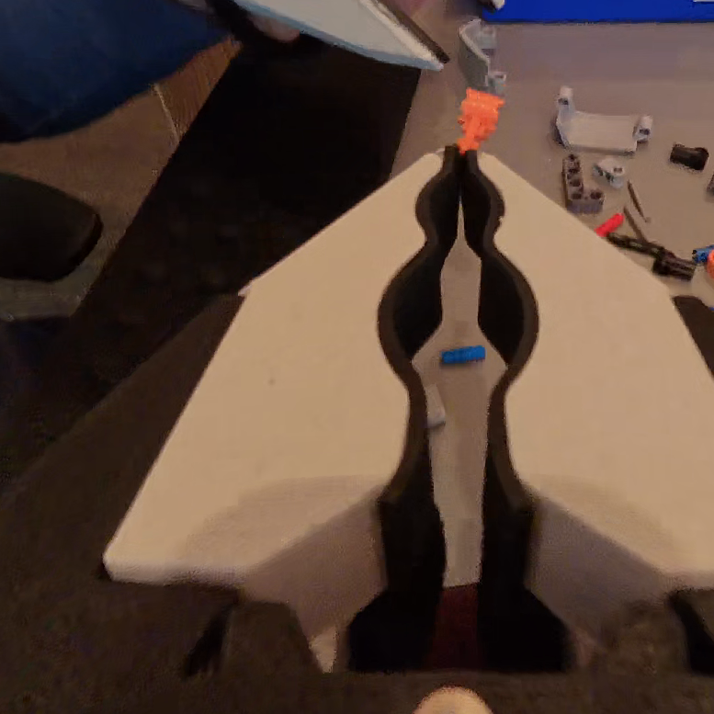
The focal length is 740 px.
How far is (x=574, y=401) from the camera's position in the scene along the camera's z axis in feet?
0.260

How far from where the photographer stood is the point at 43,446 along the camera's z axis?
10.23 inches

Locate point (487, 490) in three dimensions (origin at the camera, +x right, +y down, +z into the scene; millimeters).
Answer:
(14, 13, 80)

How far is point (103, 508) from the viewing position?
2.98 inches

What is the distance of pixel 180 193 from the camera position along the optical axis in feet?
1.043

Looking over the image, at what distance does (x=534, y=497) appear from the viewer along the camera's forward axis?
0.235 ft

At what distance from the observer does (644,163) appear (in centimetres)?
31.3

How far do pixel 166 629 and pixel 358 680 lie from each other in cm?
1.8

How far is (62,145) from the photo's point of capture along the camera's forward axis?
164.9 cm

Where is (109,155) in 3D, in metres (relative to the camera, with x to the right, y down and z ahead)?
(-0.510, -0.440, 1.594)

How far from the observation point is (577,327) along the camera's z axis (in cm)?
8.7

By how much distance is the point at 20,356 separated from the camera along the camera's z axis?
347mm

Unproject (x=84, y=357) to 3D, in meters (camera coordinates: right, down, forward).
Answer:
(-0.092, -0.004, 0.277)
